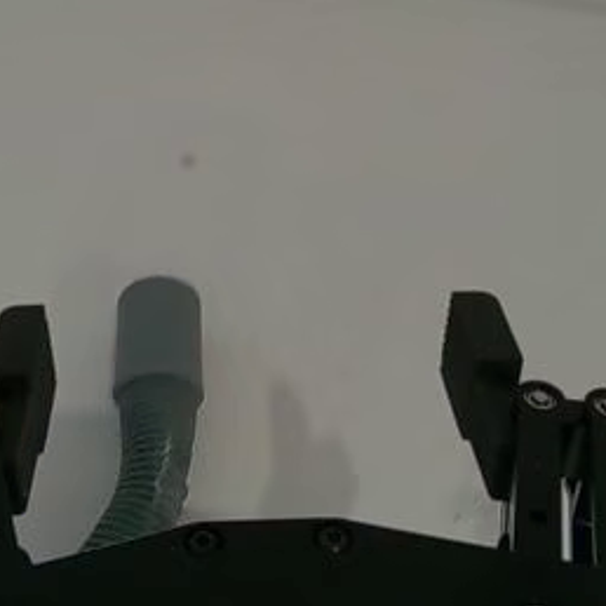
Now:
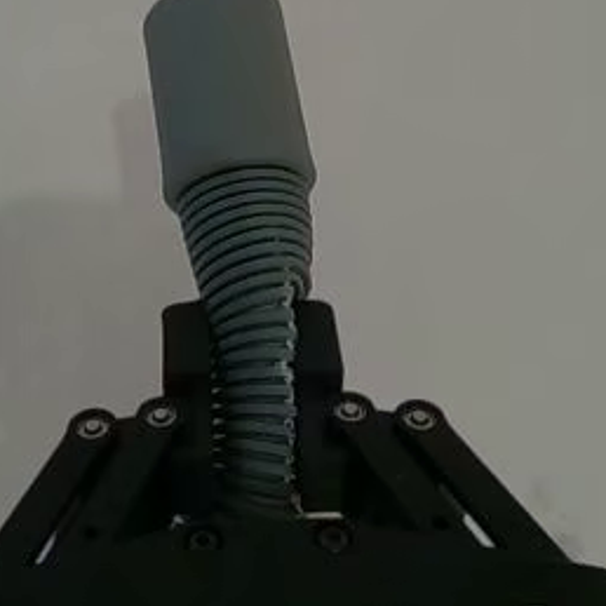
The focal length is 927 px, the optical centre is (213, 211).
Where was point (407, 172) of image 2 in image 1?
[305, 348]
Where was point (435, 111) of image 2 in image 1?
[322, 304]
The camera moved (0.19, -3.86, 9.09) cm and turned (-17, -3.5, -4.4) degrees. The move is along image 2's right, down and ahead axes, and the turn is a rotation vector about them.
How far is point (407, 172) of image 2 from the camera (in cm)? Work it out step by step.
Match in image 1: (305, 348)
Lens distortion: small
With the camera's turn undone = (305, 348) rotated by (17, 3.5, 4.4) degrees = (363, 80)
Parallax in y = 80 - 172 = -92 px
Pixels from centre = 80 - 211 = -131 px
Depth = (focal length * move down - pixels from centre * move ahead) / parallax = (927 * (-3.86) - (-131) * 9.09) / (-92) = (-3578.22 - (-1190.79)) / (-92) = -2387.43 / (-92) = 26.0 cm
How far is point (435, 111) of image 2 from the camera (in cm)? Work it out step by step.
Match in image 1: (322, 304)
Lens distortion: small
With the camera's turn undone = (322, 304) rotated by (17, 3.5, 4.4) degrees = (385, 37)
Parallax in y = 37 - 111 = -74 px
Pixels from centre = 37 - 211 = -174 px
Depth = (focal length * move down - pixels from centre * move ahead) / parallax = (927 * (-3.86) - (-174) * 9.09) / (-74) = (-3578.22 - (-1581.66)) / (-74) = -1996.56 / (-74) = 27.0 cm
